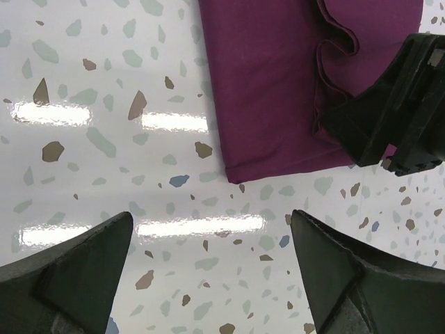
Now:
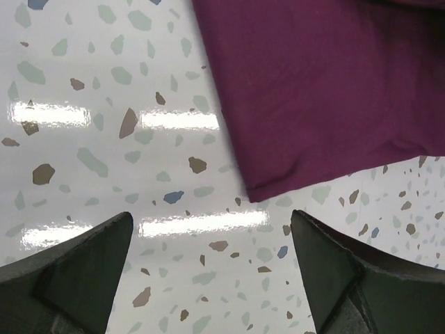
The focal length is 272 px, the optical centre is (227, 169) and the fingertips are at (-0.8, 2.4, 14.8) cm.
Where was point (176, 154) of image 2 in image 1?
[183, 138]
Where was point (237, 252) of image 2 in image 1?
[240, 239]
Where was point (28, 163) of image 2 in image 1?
[39, 140]
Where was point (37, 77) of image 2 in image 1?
[50, 56]
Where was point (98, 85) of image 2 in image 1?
[109, 66]
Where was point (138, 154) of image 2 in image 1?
[146, 136]
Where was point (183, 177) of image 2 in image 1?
[189, 161]
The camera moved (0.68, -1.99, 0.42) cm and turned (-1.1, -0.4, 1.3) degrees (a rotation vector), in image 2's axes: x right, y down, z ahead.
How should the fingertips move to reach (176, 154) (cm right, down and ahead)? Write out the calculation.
In image 1: (183, 138)
Lens distortion: small
Corrected for the turn = (183, 138) rotated by (1.1, 0.4, -1.3) degrees = (184, 134)
Shift in y = 134 - 154 = -20 px
Pixels from centre = 134 - 169 = -35 px
Depth = (focal length × move down - pixels from centre × move ahead) / shift = (272 × (-1.99) - (-35) × 0.42) / (-20) = (-541.28 - (-14.7)) / (-20) = -526.58 / (-20) = 26.3 cm
Right of the camera = (x - centre x) × depth / focal length = (176 - 227) × 26.3 / 272 = -4.9 cm
Down from the camera = (y - centre y) × depth / focal length = (154 - 169) × 26.3 / 272 = -1.5 cm
Offset = (right, down, depth) - fingertips = (-4.9, -1.5, 26.3) - (-0.8, 2.4, 14.8) = (-4.1, -3.9, 11.5) cm
Would closing now pinch that exact spot? no
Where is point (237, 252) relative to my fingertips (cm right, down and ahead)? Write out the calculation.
In image 1: (240, 239)
Lens distortion: small
Corrected for the turn = (240, 239) rotated by (1.1, 0.4, -1.3) degrees = (243, 233)
Shift in y = 233 - 252 = -19 px
Pixels from centre = 233 - 169 = 64 px
Depth = (focal length × move down - pixels from centre × move ahead) / shift = (272 × (-1.99) - 64 × 0.42) / (-19) = (-541.28 - 26.88) / (-19) = -568.16 / (-19) = 29.9 cm
Right of the camera = (x - centre x) × depth / focal length = (237 - 227) × 29.9 / 272 = 1.1 cm
Down from the camera = (y - centre y) × depth / focal length = (252 - 169) × 29.9 / 272 = 9.1 cm
Offset = (right, down, depth) - fingertips = (1.1, 9.1, 29.9) - (-0.8, 2.4, 14.8) = (1.9, 6.7, 15.1) cm
Would closing now pinch that exact spot? no
